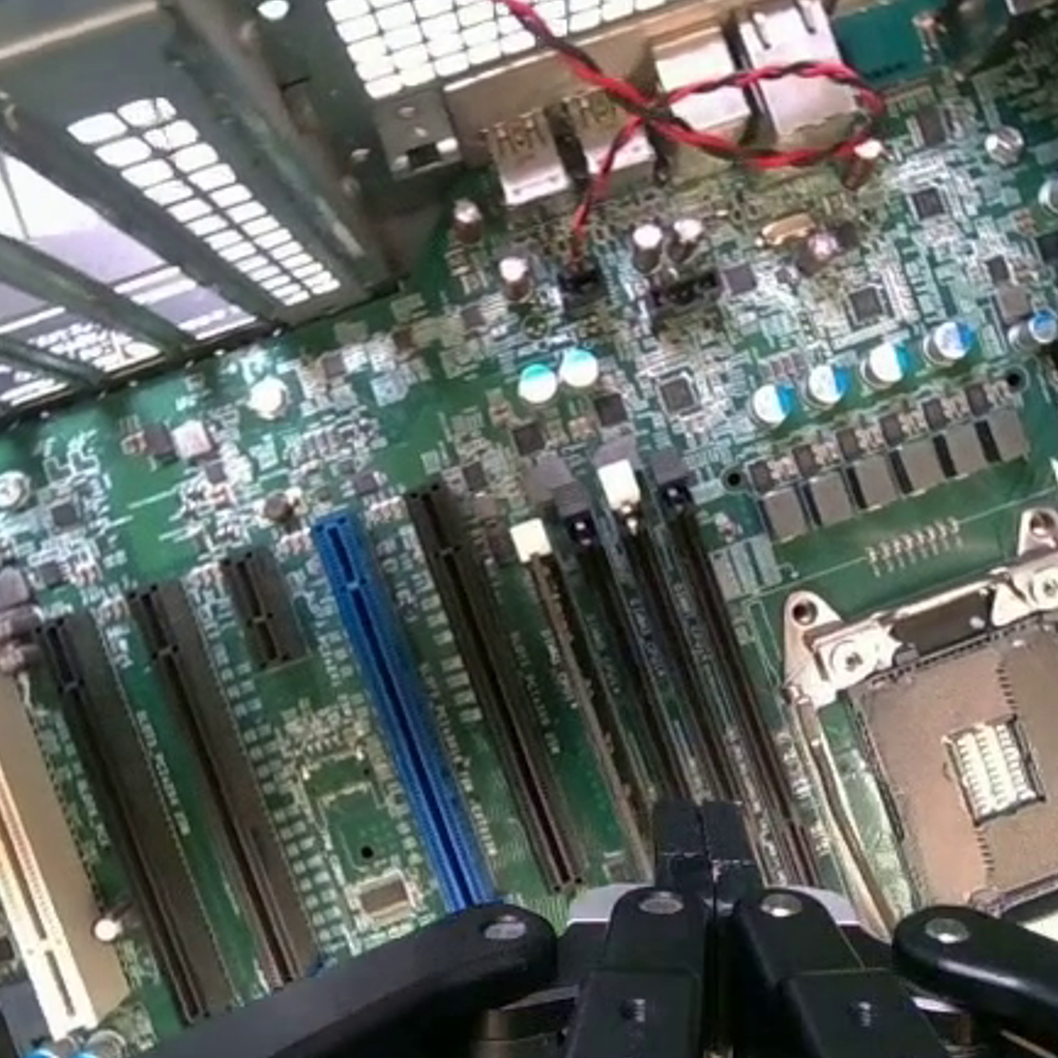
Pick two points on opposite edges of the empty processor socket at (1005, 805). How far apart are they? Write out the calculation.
Physical span ≈ 5.7 cm
Opposite edges: (956, 650), (1034, 897)
Apparent span = √((1034 - 956)² + (897 - 650)²) = 259 px
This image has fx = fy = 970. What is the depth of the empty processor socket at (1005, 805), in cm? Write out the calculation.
Distance from the camera = focal length · physical span / apparent span = 970 · 5.7 / 259 = 21.3 cm
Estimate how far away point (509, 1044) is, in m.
0.098
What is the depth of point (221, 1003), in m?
0.202
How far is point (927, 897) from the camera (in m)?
0.210
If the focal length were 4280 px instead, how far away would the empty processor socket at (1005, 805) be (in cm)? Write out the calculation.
Distance from the camera = focal length · physical span / apparent span = 4280 · 5.7 / 259 = 94.2 cm
